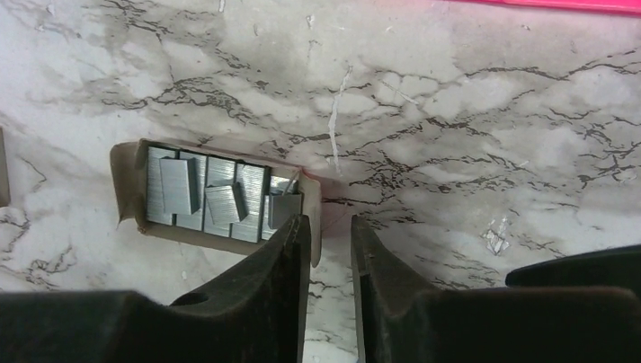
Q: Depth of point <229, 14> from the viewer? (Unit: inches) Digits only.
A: 6.1
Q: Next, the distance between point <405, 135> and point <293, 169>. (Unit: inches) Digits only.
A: 1.9
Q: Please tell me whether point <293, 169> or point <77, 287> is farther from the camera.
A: point <77, 287>
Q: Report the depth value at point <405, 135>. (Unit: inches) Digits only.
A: 6.1
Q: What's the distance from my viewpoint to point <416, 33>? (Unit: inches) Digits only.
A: 5.7
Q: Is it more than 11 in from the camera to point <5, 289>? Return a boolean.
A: False
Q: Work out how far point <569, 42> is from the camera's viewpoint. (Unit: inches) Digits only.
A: 5.3
